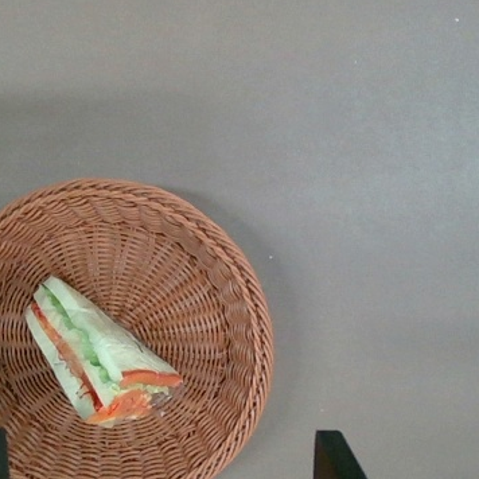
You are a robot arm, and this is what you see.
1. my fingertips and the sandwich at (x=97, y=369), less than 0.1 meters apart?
No.
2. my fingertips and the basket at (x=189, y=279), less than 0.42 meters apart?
Yes.
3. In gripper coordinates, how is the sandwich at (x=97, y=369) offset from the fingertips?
Left 0.064 meters, then down 0.055 meters, then forward 0.210 meters.
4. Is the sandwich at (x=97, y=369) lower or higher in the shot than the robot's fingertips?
Higher.
